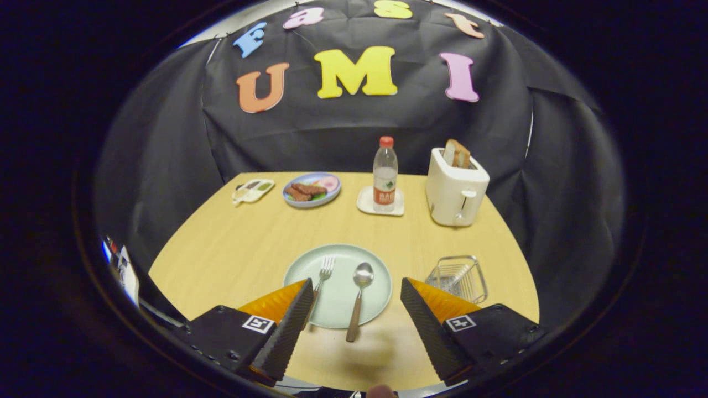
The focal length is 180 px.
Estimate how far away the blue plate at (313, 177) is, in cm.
61.2
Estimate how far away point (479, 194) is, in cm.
34.4
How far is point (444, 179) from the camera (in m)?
0.368
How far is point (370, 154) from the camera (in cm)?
75.5
